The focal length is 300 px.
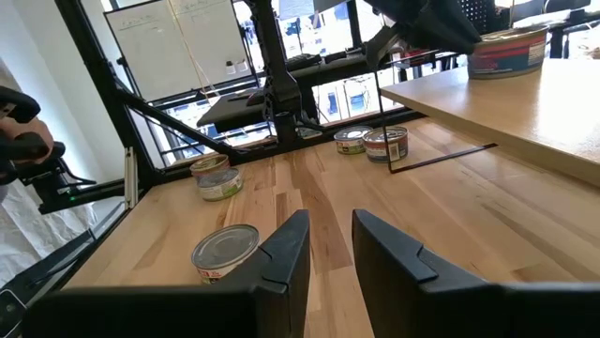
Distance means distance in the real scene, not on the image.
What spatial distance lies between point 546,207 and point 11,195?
2.890 meters

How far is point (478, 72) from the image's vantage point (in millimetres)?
401

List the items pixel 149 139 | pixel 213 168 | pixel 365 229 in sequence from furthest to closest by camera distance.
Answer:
pixel 149 139
pixel 213 168
pixel 365 229

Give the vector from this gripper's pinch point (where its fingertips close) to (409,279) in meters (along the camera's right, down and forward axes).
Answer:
(0.010, 0.003, -0.048)

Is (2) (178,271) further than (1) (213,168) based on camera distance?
No

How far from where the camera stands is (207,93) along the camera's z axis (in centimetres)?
269.3

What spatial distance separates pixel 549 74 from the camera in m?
0.329

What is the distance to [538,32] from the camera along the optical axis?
0.363 m

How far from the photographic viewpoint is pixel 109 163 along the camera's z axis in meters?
2.988

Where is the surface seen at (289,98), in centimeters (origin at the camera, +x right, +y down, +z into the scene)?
(-3.8, -16.7, 70.1)

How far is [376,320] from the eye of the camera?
8.1cm

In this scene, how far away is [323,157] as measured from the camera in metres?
0.672

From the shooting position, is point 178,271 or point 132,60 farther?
point 132,60

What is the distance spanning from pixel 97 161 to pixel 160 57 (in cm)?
122.1

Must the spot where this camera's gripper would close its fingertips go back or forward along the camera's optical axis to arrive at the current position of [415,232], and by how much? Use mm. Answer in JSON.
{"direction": "forward", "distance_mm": 259}

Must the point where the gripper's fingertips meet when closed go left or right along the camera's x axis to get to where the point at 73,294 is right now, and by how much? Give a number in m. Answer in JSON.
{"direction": "left", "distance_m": 0.037}

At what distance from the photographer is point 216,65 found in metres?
2.627

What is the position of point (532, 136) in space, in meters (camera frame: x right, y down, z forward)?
(0.152, -0.023, 0.202)

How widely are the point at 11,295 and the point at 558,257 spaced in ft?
1.998

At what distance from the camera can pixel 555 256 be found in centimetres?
28.6

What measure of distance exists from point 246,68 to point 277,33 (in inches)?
85.17

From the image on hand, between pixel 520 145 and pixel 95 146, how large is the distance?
3.479 metres

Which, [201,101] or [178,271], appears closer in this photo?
[178,271]

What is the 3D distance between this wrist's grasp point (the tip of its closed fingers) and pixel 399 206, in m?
0.342

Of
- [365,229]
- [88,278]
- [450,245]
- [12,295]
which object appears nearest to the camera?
[365,229]

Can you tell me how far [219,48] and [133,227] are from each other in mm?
2355

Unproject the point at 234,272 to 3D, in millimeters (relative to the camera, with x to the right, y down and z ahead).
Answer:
(-15, 21, 63)
